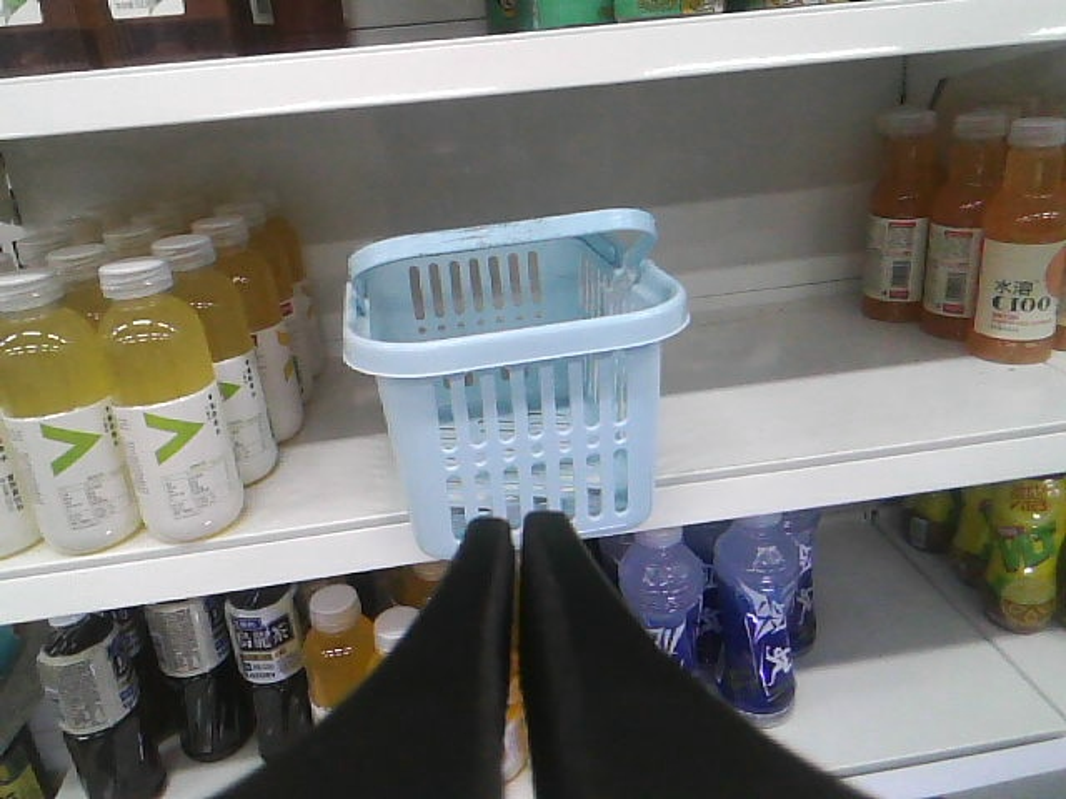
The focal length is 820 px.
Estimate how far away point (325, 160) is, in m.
0.801
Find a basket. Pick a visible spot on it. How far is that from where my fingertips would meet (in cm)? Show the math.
Where the fingertips would meet: at (514, 571), depth ≈ 12.0 cm
Basket: at (517, 401), depth ≈ 45.7 cm
Forward = object depth - fingertip depth = 45.7 - 12.0 = 33.7 cm
Right of the fingertips ≈ 0.2 cm
Down from the fingertips ≈ -1.0 cm
Straight-line distance = √(forward² + right² + down²) = √(33.7² + 0.2² + (-1.0)²) = 33.7 cm
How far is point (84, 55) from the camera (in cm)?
47.5
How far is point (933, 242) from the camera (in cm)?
74.9
